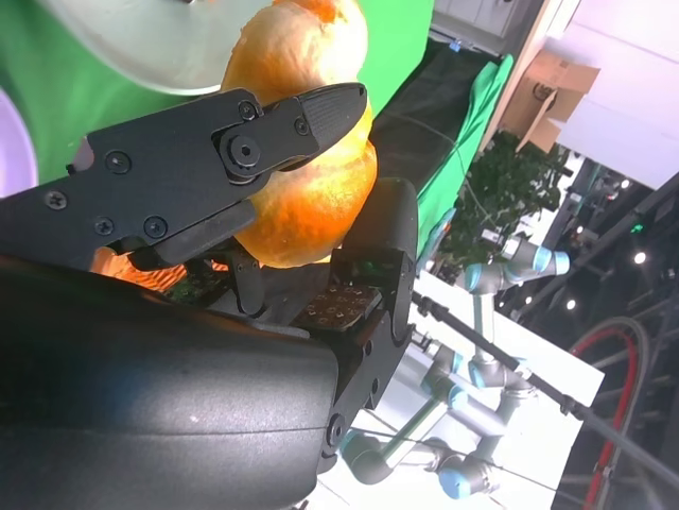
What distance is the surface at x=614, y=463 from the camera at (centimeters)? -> 369 cm
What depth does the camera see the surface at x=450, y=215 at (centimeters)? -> 181 cm
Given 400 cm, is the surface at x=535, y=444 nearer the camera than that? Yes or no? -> yes
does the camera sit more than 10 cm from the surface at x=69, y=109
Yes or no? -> yes
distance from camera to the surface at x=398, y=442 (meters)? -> 1.37 m
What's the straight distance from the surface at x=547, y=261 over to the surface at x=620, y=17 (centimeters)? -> 150 cm
